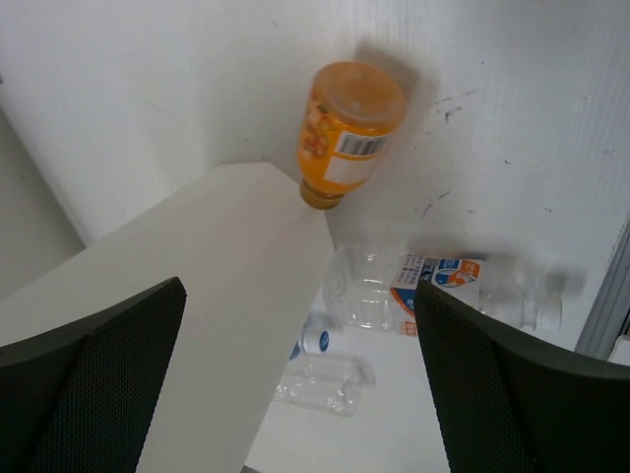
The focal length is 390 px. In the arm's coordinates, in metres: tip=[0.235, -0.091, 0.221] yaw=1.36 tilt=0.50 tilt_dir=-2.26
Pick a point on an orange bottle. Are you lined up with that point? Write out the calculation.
Orange bottle: at (355, 107)
Going straight down, the gripper lands at: (422, 118)
Offset right in the picture ≈ -0.030 m
Offset up in the picture ≈ 0.024 m
Picture right, in the arm's axes = (cos(yaw), sin(yaw)) = (cos(1.36), sin(1.36)) = (0.209, 0.978)
Picture up, in the arm's axes = (-sin(yaw), cos(yaw)) = (-0.978, 0.209)
Move = offset right × picture right + offset up × picture up = -0.030 × (0.209, 0.978) + 0.024 × (-0.978, 0.209) = (-0.030, -0.024) m
New position = tip + move = (0.235, -0.091) + (-0.030, -0.024) = (0.205, -0.115) m
Length of the move = √((-0.030)² + (-0.024)²) = 0.038 m
Lined up (within 0.02 m)? 0.038 ≥ 0.02, so no
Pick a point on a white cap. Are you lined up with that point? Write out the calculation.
White cap: at (547, 301)
Going straight down, the gripper lands at: (422, 118)
Offset right in the picture ≈ 0.127 m
Offset up in the picture ≈ -0.115 m
Picture right, in the arm's axes = (cos(yaw), sin(yaw)) = (cos(1.36), sin(1.36)) = (0.209, 0.978)
Picture up, in the arm's axes = (-sin(yaw), cos(yaw)) = (-0.978, 0.209)
Move = offset right × picture right + offset up × picture up = 0.127 × (0.209, 0.978) + (-0.115) × (-0.978, 0.209) = (0.139, 0.100) m
New position = tip + move = (0.235, -0.091) + (0.139, 0.100) = (0.374, 0.009) m
Length of the move = √(0.139² + 0.100²) = 0.171 m
Lined up (within 0.02 m)? 0.171 ≥ 0.02, so no
